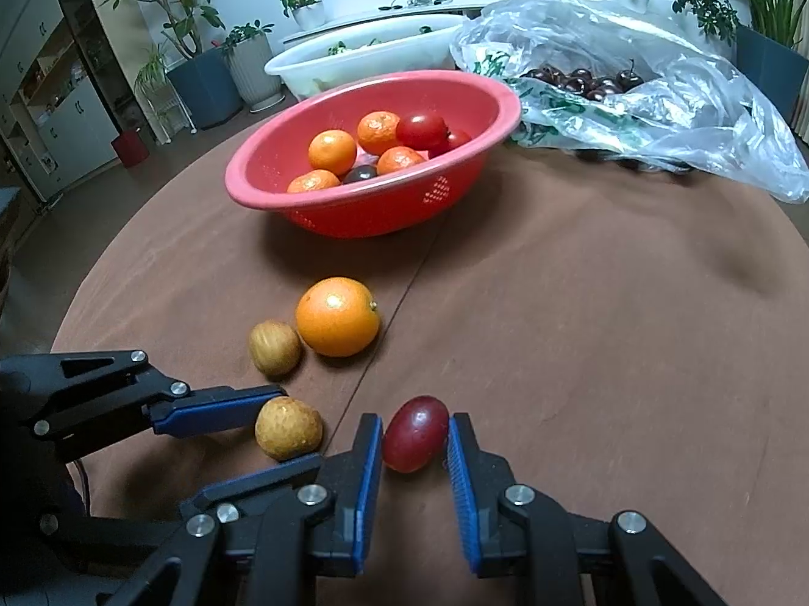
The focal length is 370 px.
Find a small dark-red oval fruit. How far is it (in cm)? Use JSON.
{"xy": [416, 430], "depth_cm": 11.7}
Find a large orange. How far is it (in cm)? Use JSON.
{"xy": [338, 321], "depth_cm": 15.2}
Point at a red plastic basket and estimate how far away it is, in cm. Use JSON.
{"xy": [480, 106], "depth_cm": 22.4}
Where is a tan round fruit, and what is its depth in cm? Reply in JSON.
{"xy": [288, 425], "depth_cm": 13.6}
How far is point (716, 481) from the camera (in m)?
0.106
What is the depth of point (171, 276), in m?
0.249
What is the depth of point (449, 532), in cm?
12.2
